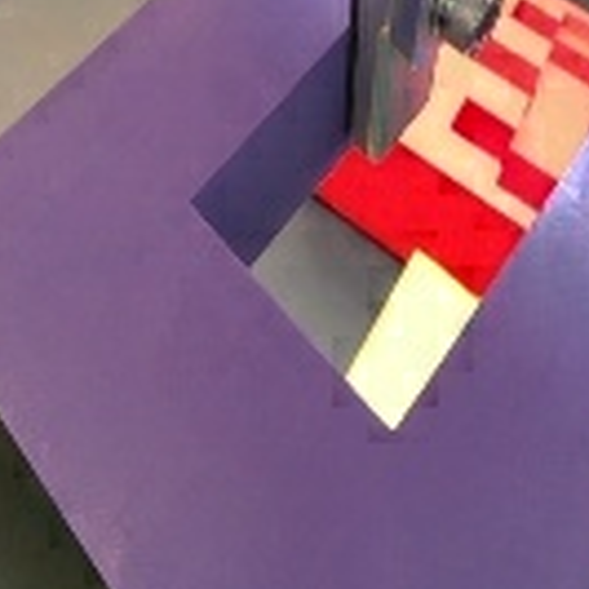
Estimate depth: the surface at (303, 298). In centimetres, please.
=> Maybe 35.2cm.
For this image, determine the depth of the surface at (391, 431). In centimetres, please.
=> Estimated at 9.8cm.
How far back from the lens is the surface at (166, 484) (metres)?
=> Roughly 0.096m from the viewpoint.
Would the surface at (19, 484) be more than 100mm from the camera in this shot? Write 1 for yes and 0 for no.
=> 1
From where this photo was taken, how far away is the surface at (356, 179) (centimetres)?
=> Approximately 37.3cm.
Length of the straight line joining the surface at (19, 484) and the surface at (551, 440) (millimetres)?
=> It's about 218mm.
